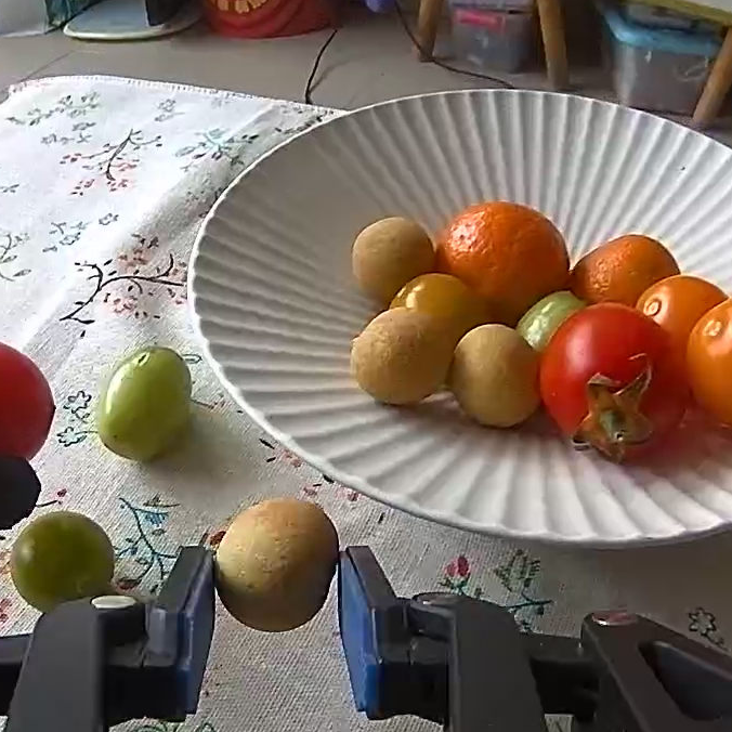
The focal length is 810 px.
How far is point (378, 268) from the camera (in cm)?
23.8
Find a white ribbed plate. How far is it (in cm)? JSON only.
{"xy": [498, 153], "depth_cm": 28.9}
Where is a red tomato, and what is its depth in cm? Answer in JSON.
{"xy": [612, 371], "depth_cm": 17.4}
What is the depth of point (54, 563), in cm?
18.9
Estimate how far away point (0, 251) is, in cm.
32.5
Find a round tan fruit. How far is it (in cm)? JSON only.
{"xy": [278, 564], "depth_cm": 13.1}
